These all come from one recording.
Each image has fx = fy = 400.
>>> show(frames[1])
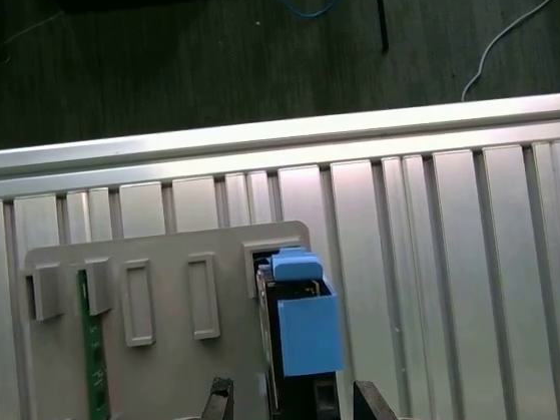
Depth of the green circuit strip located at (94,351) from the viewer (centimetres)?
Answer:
Roughly 25.8 cm
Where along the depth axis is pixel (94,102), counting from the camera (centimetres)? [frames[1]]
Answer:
Roughly 110.8 cm
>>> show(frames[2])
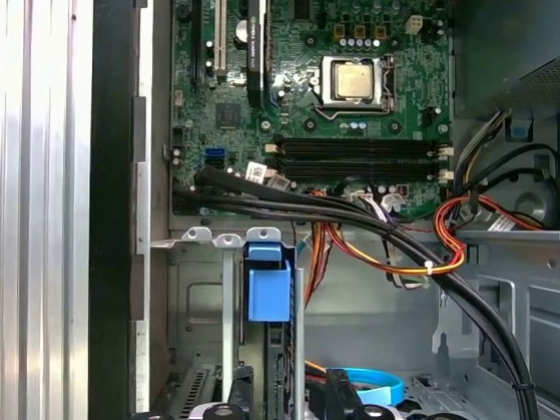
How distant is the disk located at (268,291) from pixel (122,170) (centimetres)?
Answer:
Roughly 9.2 cm
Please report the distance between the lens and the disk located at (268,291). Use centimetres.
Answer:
Roughly 20.0 cm
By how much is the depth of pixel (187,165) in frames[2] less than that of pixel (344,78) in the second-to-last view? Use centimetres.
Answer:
81.9 cm
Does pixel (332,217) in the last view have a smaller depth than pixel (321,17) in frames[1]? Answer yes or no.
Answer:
Yes
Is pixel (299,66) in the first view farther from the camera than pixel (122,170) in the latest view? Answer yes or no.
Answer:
Yes
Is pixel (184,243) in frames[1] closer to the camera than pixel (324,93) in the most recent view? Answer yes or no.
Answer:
Yes
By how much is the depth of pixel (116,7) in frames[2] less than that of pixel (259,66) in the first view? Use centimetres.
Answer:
95.8 cm
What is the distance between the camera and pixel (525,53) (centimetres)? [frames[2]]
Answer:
Roughly 27.2 cm
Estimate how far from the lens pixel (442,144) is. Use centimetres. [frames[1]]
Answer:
Roughly 30.8 cm
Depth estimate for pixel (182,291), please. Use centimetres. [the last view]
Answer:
Roughly 34.6 cm
